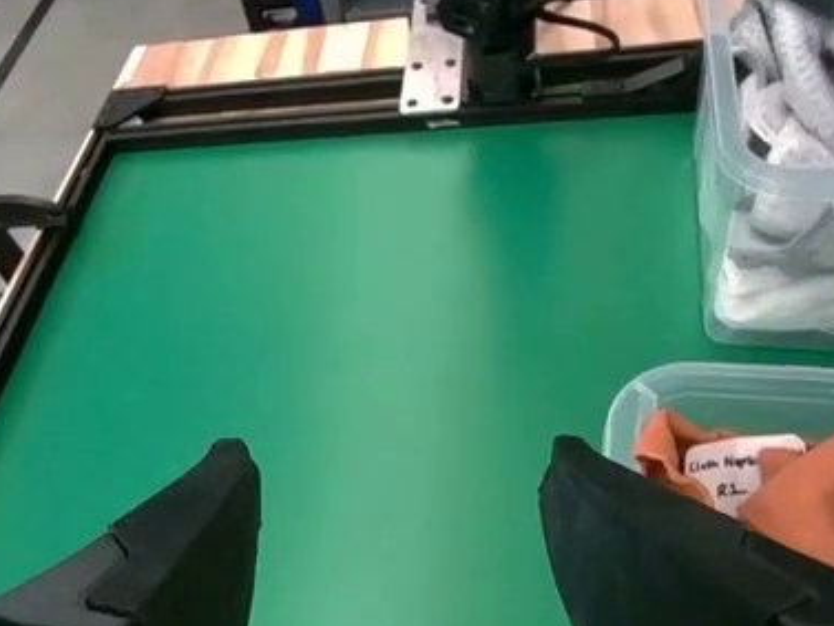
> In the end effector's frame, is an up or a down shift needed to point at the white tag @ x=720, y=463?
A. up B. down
B
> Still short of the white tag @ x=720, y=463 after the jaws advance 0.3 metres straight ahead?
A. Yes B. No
B
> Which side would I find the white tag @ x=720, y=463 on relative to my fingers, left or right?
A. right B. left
A
